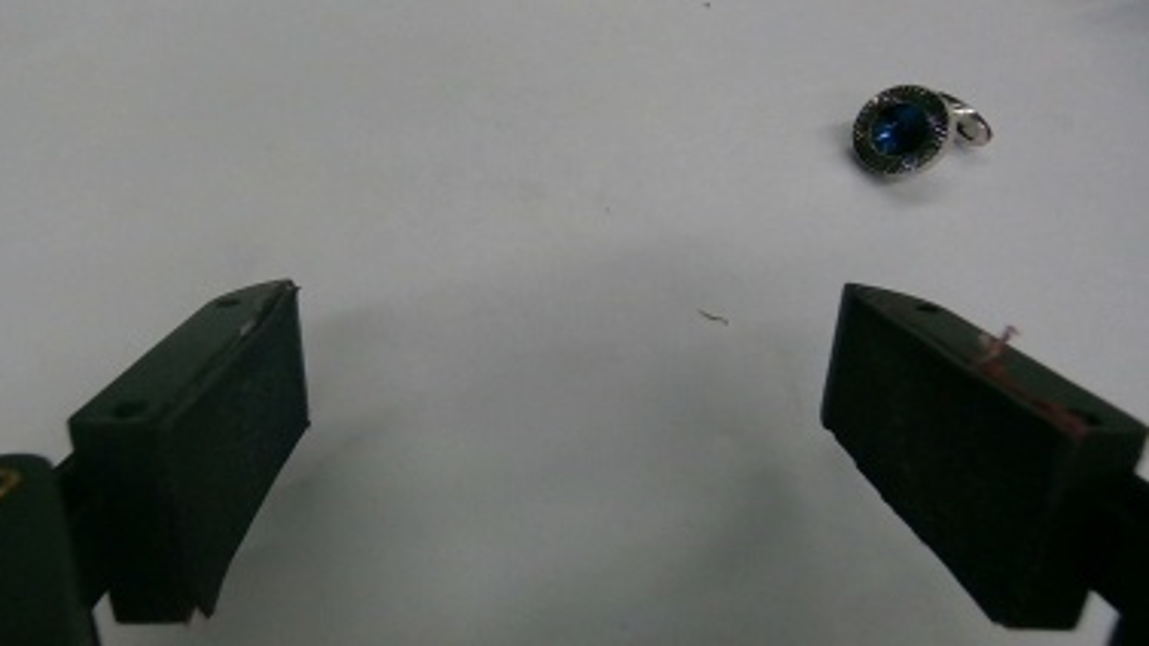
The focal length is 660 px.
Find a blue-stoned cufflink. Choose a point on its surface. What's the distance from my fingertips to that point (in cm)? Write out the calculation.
Where the fingertips would meet: pixel (559, 324), depth ≈ 11.4 cm
Blue-stoned cufflink: pixel (909, 120), depth ≈ 13.6 cm
Forward = object depth - fingertip depth = 13.6 - 11.4 = 2.2 cm
Right of the fingertips ≈ 7.5 cm
Down from the fingertips ≈ -4.1 cm
Distance = √(forward² + right² + down²) = √(2.2² + 7.5² + (-4.1)²) = 8.8 cm
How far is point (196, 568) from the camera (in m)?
0.065
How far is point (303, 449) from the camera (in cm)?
10.7
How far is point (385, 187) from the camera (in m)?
0.137
